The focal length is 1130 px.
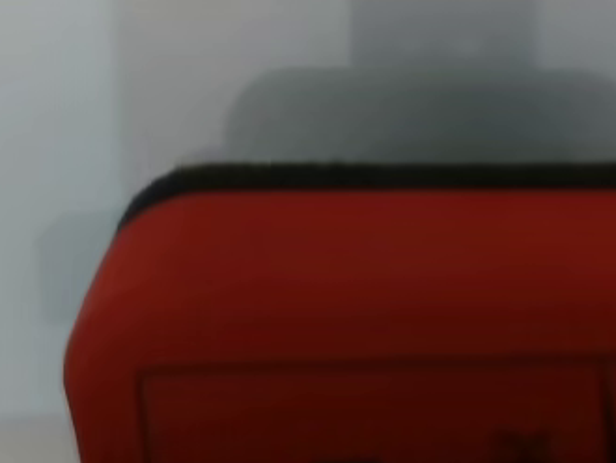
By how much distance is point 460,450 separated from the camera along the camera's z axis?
8.1cm

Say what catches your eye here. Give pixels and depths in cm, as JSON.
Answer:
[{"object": "eraser", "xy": [437, 424], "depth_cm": 8.0}]

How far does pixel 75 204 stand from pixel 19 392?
2.4 centimetres

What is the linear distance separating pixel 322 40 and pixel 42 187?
34mm

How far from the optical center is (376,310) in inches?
3.10

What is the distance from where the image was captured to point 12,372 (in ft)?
0.433

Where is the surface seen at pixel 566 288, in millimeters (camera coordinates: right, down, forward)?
(18, 4, 78)

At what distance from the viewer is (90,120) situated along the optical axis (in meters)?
0.123

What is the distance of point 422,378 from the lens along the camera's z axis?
0.079 metres

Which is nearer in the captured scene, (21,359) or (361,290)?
(361,290)

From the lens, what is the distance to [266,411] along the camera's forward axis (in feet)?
0.264

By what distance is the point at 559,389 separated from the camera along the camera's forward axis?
0.079 metres

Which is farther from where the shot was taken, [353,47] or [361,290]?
[353,47]

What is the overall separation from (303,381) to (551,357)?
0.018 meters

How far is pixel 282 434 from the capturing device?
0.081m

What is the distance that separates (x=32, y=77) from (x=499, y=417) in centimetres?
6.7

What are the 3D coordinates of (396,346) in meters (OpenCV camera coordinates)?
(0.006, 0.008, 0.078)
